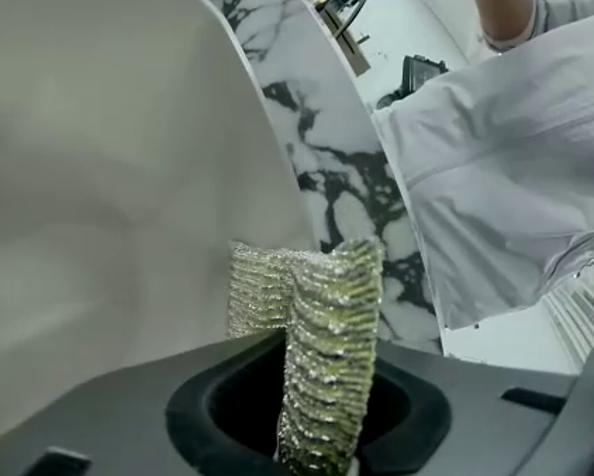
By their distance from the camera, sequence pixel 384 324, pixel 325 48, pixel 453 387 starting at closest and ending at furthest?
pixel 453 387, pixel 325 48, pixel 384 324

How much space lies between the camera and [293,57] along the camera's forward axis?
0.093m

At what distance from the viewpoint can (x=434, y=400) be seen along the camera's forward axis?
0.049m

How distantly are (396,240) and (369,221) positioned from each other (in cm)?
1.5

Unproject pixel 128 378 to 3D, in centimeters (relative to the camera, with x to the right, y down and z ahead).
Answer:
(-6.0, 5.1, 5.8)

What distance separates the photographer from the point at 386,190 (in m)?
0.090

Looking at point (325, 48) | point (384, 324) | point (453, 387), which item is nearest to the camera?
point (453, 387)

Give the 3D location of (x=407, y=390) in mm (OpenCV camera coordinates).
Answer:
(35, 49, 56)

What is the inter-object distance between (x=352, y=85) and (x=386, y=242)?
0.249 ft

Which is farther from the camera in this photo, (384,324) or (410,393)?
(384,324)

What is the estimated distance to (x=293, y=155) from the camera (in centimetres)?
11.1

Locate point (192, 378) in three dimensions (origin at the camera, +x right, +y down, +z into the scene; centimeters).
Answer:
(-3.7, 5.0, 6.4)

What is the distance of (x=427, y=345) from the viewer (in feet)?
0.325

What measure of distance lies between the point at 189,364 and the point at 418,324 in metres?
0.109

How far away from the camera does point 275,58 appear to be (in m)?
0.098

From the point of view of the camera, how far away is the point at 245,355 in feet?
0.261

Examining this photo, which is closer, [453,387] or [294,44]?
[453,387]

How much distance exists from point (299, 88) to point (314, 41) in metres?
0.027

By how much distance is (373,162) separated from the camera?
0.291 feet

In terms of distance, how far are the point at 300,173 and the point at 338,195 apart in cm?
2.5

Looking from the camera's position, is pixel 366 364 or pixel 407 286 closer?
pixel 366 364

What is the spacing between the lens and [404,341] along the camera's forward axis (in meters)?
0.106

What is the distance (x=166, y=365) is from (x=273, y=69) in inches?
6.02
